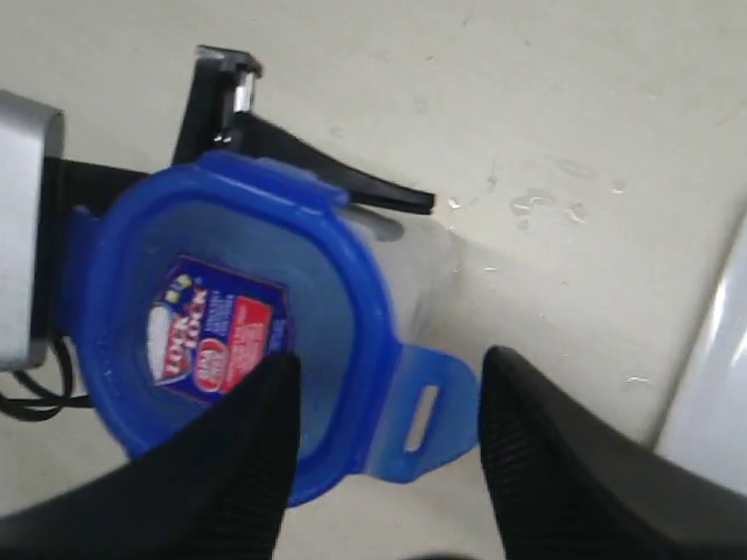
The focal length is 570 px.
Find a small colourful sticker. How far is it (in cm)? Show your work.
Pixel: (216, 320)
Endpoints: (198, 398), (237, 273)
Span in pixels = √((237 − 198)² + (398 − 273)²) = 131 px
Real span ≈ 3.5 cm
Distance from the camera = focal length × real span / span in pixels = 570 × 3.5 / 131 = 15.2 cm
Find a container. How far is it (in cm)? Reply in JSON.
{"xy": [231, 259], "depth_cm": 14.9}
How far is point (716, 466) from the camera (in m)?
0.27
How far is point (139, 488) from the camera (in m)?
0.07
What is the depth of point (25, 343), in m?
0.15
